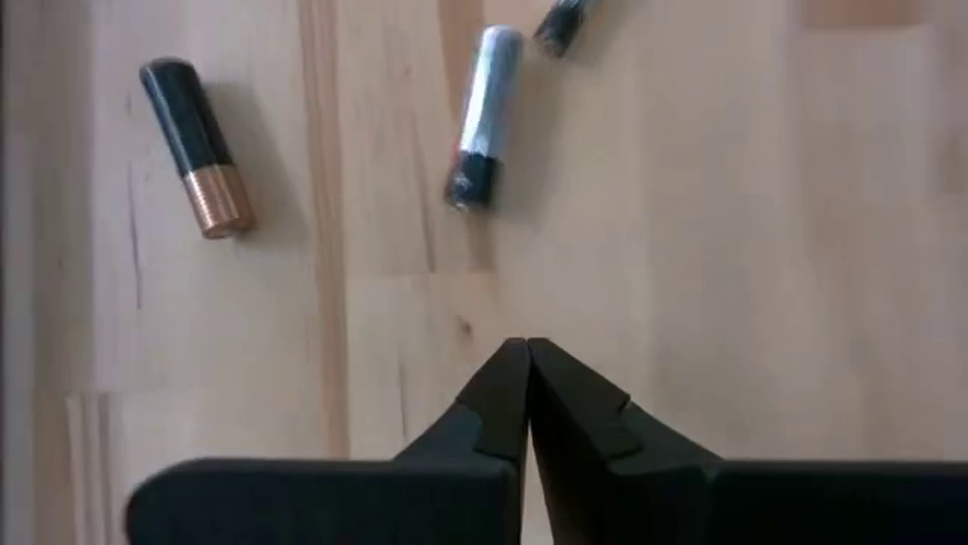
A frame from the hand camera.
<question>Ignoring left-right and up-down, how far ahead of the fingers along the tool axis is the black-and-copper battery @ (170,76)? No need to be exact.</question>
<answer>About 4 cm along the axis.</answer>
<question>sideways and vertical correction to aim the gripper at the black-and-copper battery @ (170,76)? No need to be exact.</question>
<answer>Slide 9 cm to the left and 6 cm up.</answer>
